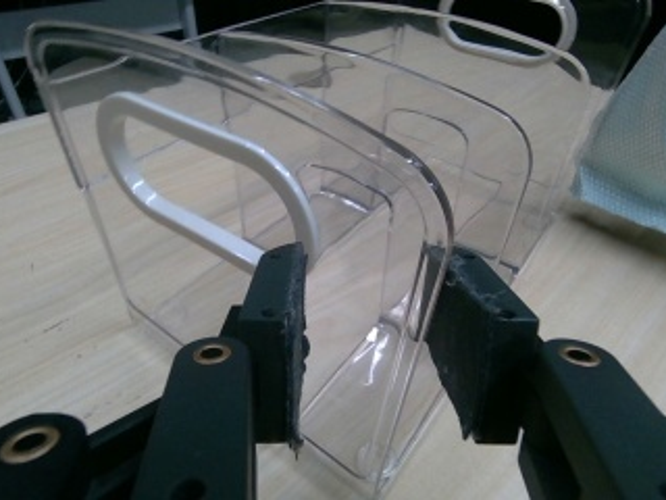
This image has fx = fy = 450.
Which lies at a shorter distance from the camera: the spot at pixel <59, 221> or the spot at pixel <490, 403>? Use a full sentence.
Of the spot at pixel <490, 403> and the spot at pixel <59, 221>, the one nearer the lens is the spot at pixel <490, 403>.
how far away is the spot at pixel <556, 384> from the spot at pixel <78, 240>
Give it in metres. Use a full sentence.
The actual distance between the spot at pixel <78, 240> and the spot at pixel <556, 384> is close to 0.287 meters.
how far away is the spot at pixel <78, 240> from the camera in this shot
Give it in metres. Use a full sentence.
The spot at pixel <78, 240> is at a depth of 0.278 meters.
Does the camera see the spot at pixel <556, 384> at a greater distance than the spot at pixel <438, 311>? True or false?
false
